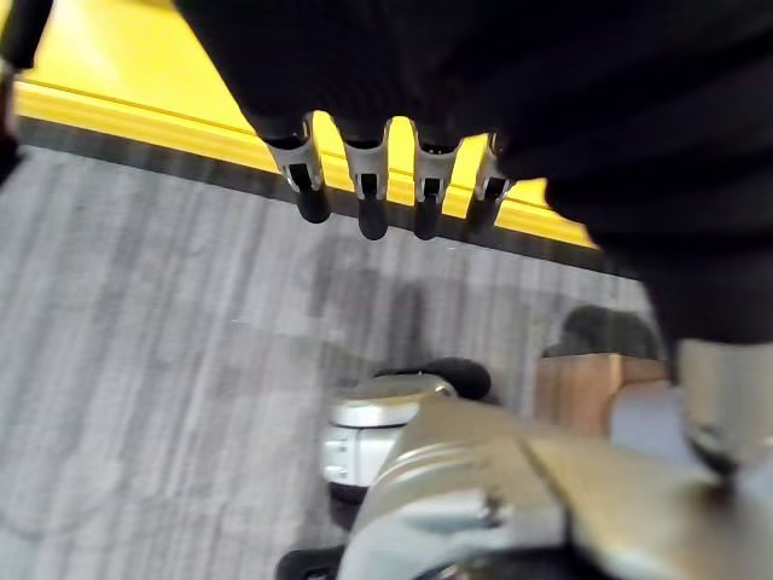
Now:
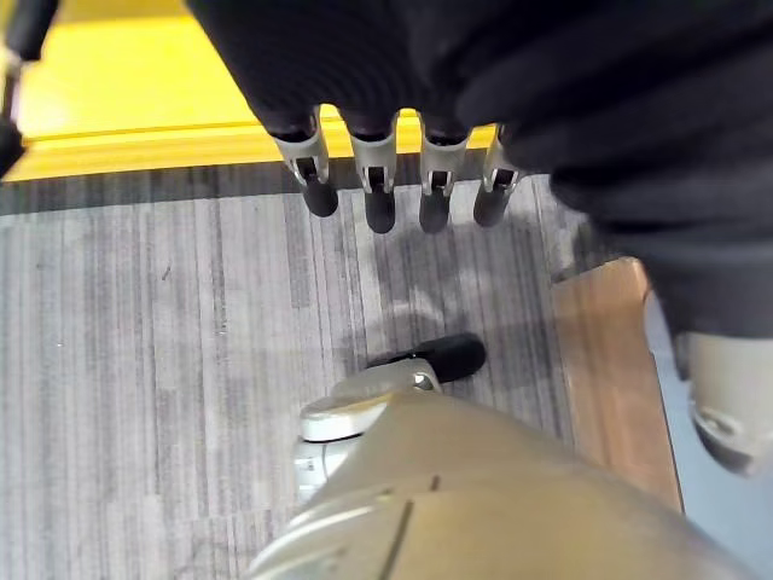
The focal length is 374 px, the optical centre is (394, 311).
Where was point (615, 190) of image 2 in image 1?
on the gripper
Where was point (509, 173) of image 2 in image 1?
on the gripper
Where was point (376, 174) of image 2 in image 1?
moved
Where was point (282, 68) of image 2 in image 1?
on the gripper
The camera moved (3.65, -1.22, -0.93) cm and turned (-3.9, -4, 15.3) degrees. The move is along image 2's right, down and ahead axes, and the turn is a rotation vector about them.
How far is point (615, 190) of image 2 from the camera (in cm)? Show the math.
Same point in image 1: it moves with the camera, so can't triangulate
Depth by eye ~ 6.7 cm
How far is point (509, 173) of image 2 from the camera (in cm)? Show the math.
Same point in image 1: it moves with the camera, so can't triangulate
Depth by eye ~ 15.3 cm
